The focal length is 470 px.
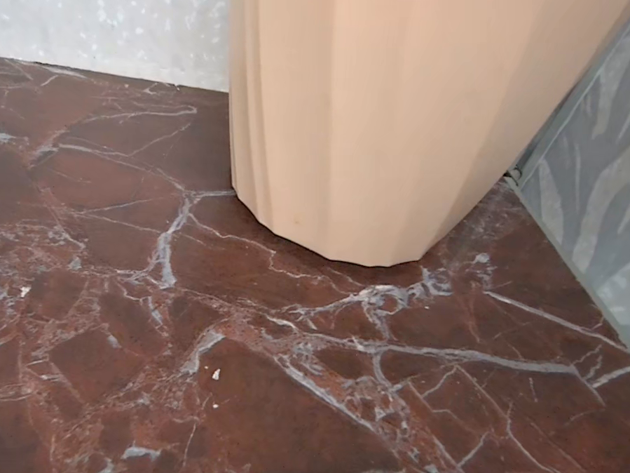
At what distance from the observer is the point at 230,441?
19.0cm

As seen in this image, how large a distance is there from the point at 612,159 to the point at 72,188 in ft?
1.39

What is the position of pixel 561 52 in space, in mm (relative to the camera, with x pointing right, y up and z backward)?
(94, 66, -218)

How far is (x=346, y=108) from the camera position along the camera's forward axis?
22.5 centimetres

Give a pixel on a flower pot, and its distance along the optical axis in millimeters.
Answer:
(406, 61), 208 millimeters

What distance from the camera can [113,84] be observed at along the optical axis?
37.9 cm

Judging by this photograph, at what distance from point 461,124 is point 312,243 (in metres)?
0.10

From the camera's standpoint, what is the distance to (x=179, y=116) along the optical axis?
0.37 m

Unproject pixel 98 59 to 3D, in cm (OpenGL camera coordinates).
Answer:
(-19.3, 14.6, -40.5)

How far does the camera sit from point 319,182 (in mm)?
255

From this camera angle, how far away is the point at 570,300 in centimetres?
33.6

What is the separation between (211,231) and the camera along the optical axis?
28.4 cm

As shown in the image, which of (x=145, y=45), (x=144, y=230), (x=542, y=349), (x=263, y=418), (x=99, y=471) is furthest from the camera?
(x=145, y=45)

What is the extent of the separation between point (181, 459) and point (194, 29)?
344 millimetres

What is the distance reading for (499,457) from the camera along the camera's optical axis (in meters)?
0.23

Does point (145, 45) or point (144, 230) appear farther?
point (145, 45)

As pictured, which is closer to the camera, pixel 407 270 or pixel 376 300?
pixel 376 300

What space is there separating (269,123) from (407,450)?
0.16m
